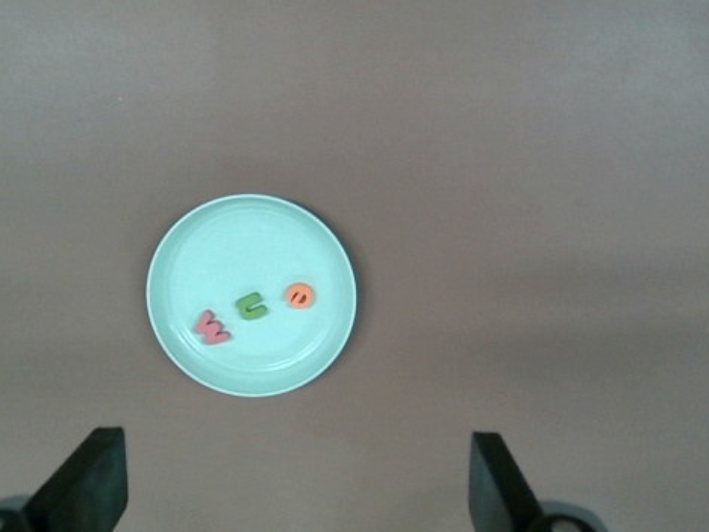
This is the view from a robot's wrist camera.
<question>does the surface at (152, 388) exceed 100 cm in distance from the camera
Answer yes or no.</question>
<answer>no</answer>
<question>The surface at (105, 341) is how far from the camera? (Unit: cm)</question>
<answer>59.1 cm</answer>
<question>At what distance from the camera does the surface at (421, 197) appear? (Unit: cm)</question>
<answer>56.2 cm</answer>
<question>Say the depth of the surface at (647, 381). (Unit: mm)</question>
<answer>608 mm</answer>
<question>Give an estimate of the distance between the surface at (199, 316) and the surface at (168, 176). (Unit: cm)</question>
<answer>13.9 cm</answer>
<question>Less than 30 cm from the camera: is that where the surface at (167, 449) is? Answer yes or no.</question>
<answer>no</answer>
